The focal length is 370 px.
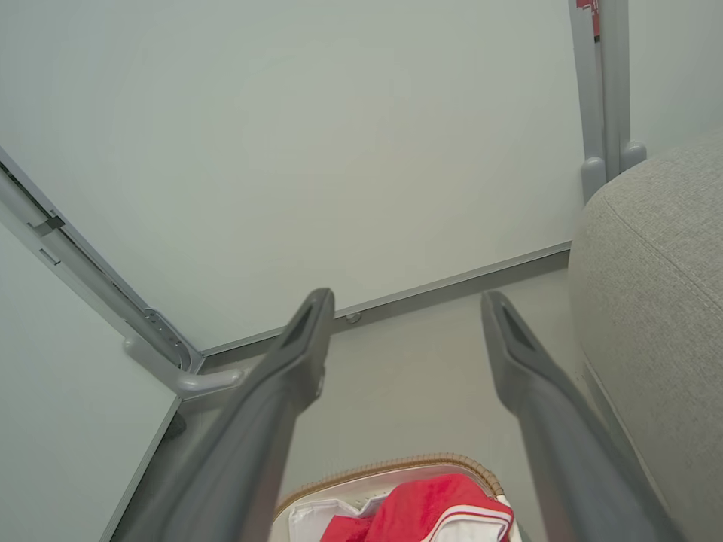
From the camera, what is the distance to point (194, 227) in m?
0.690

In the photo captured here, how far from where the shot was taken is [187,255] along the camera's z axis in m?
0.724

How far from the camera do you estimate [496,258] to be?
0.683m

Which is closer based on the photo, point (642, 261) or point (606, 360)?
point (642, 261)

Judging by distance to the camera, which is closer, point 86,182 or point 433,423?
point 433,423

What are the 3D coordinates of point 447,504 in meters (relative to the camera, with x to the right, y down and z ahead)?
(0.078, 0.213, 0.325)

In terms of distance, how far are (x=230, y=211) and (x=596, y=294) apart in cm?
57.8

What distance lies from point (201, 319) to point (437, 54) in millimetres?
684

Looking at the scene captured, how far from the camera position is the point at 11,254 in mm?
574

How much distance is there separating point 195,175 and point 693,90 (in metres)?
0.782

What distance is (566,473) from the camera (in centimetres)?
5.8

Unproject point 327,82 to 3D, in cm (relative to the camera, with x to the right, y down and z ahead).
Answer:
(-4.9, -27.4, 53.5)

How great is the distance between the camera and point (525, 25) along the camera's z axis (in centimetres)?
47.1

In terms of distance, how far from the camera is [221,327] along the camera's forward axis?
2.718 feet

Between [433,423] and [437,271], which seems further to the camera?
[437,271]

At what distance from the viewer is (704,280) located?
220 millimetres

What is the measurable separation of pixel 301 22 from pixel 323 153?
0.178 metres
